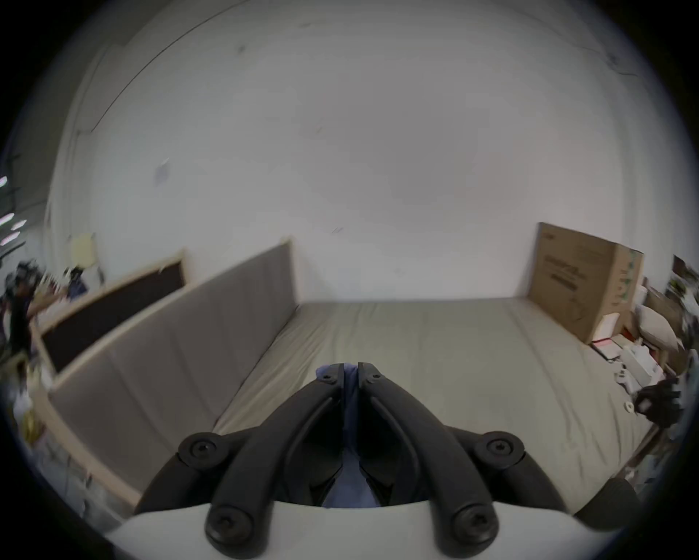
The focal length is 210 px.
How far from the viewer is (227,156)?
95.6cm

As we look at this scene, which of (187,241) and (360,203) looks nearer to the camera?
(360,203)

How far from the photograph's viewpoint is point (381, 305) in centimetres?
115.8

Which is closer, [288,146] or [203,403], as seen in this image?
[203,403]

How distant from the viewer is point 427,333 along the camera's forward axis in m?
0.861

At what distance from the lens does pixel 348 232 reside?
1.065m

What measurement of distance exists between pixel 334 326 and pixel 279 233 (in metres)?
0.590

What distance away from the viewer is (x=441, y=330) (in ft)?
2.843

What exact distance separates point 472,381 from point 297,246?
3.386ft

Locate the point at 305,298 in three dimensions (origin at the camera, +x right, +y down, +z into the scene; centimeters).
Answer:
(-26.2, 10.1, 120.5)

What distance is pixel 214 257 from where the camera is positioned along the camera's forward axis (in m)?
1.170

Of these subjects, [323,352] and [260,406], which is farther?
[323,352]

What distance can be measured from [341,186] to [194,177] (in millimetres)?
1001

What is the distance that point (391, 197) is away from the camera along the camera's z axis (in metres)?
0.986

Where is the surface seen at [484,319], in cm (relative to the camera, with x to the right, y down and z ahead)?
(69.3, 19.8, 90.9)

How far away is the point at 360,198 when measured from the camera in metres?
1.003

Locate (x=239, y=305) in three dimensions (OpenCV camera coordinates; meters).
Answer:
(-0.358, 0.081, 0.610)

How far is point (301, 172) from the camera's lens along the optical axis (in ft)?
3.213

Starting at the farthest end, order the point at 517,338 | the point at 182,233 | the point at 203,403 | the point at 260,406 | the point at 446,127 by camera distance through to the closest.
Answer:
the point at 182,233
the point at 446,127
the point at 517,338
the point at 260,406
the point at 203,403

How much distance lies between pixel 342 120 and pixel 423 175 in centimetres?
51.5

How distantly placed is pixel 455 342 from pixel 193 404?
923mm

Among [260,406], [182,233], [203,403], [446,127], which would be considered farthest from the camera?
[182,233]

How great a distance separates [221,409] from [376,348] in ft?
1.966
